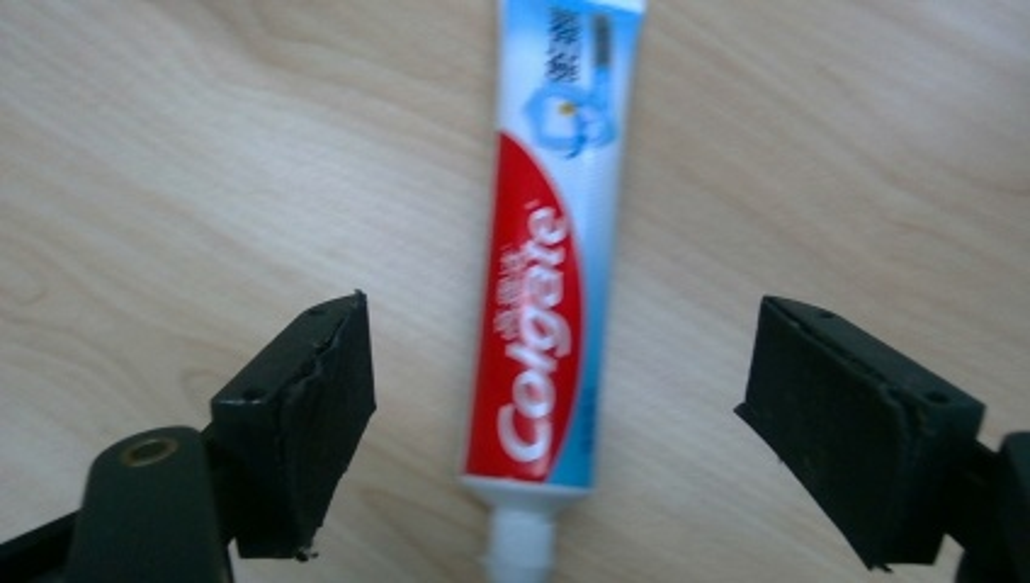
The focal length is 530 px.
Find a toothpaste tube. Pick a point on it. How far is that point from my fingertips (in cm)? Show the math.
Where the fingertips would meet: at (555, 321), depth ≈ 11.2 cm
Toothpaste tube: at (567, 37), depth ≈ 18.1 cm
Forward = object depth - fingertip depth = 18.1 - 11.2 = 6.9 cm
Right of the fingertips ≈ 0.9 cm
Down from the fingertips ≈ -9.4 cm
Straight-line distance = sqrt(forward^2 + right^2 + down^2) = sqrt(6.9^2 + 0.9^2 + (-9.4)^2) = 11.7 cm
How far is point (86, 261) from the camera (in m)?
0.171
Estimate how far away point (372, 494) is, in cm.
16.3
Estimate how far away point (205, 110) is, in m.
0.187
